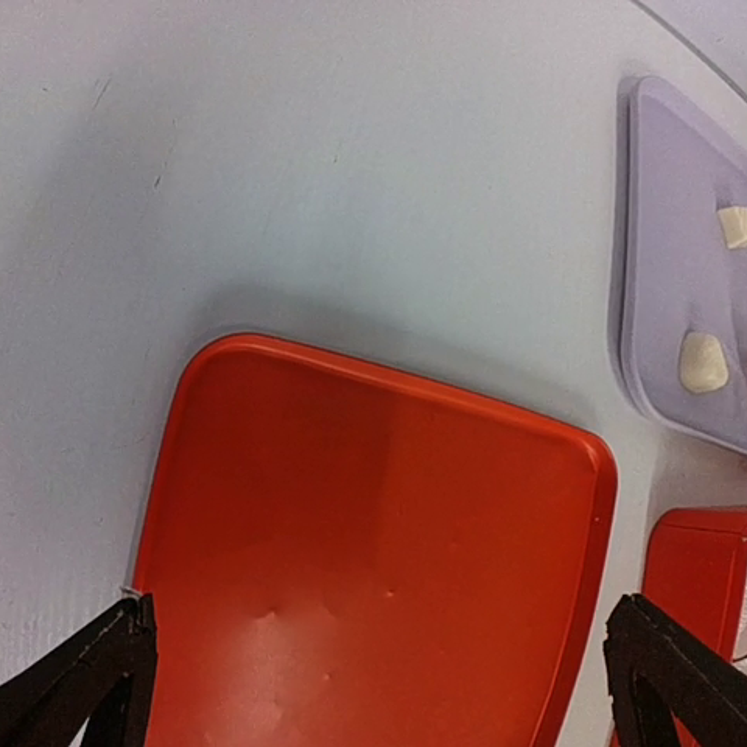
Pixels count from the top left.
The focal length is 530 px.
Question: How much should the hand move in the plane perpendicular to the gripper's axis to point right at the lilac tray seen at (x=677, y=234)?
A. 17.1 cm right; 4.1 cm down B. 17.1 cm left; 4.1 cm down C. 17.1 cm left; 4.1 cm up D. 17.1 cm right; 4.1 cm up
Answer: D

Question: How far in front of the tool tip does the lilac tray seen at (x=677, y=234) sit along the approach axis, ignoring sideways offset?
A. 46.8 cm B. 21.4 cm
Answer: B

